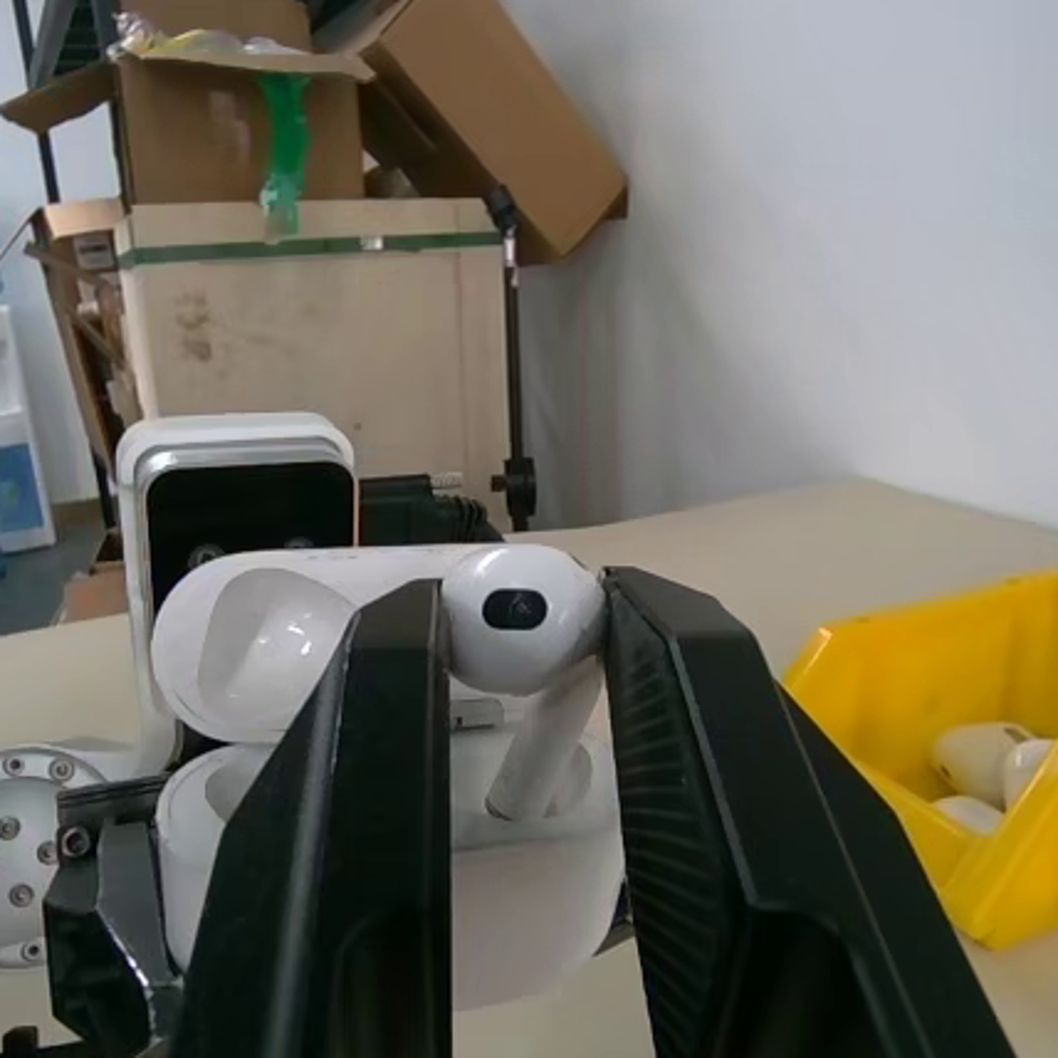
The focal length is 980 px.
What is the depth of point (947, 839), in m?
0.34
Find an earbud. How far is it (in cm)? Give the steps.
Pixel: (522, 609)
Edge pixels: (524, 545), (524, 693)
Apparent span = 693 − 545 = 148 px
True span ≈ 1.5 cm
Depth = focal length × true span ÷ apparent span = 980 × 1.5 ÷ 148 = 9.9 cm
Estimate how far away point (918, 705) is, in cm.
43.8
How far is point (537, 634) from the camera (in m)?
0.10
